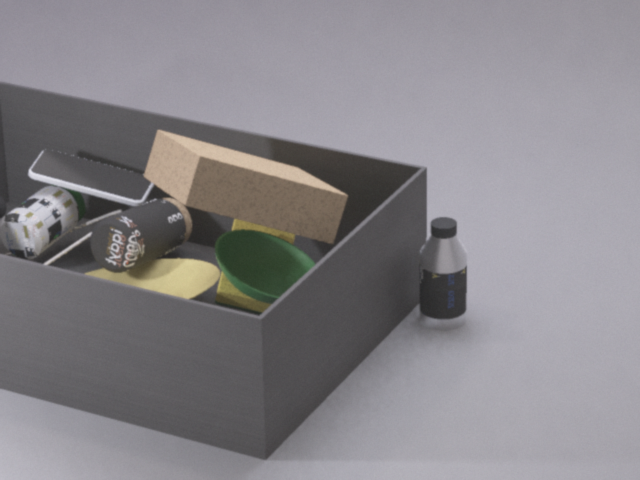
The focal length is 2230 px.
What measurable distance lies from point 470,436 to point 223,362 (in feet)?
0.922

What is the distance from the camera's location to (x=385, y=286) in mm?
2542

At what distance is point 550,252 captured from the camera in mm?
2755

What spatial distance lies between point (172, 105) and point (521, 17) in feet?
2.008

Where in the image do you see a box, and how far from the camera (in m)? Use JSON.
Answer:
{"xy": [245, 187], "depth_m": 2.434}

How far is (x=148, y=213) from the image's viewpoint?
2.673 meters

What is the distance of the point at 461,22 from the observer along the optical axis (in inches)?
135.54

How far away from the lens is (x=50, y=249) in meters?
2.778

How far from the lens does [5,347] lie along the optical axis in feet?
8.053

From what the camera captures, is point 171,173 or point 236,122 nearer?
point 171,173

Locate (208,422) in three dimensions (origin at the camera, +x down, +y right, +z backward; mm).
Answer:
(193, -118, -2361)

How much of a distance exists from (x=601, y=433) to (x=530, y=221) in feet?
1.662

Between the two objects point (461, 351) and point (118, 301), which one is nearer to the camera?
point (118, 301)

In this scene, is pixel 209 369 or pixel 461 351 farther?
pixel 461 351

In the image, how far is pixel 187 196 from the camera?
2.415 m

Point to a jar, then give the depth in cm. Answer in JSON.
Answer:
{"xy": [140, 234], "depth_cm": 263.6}

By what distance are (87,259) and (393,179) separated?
41.2cm

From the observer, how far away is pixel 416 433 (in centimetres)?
238.8

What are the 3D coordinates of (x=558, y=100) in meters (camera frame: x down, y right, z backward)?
(-0.198, 0.339, -3.170)
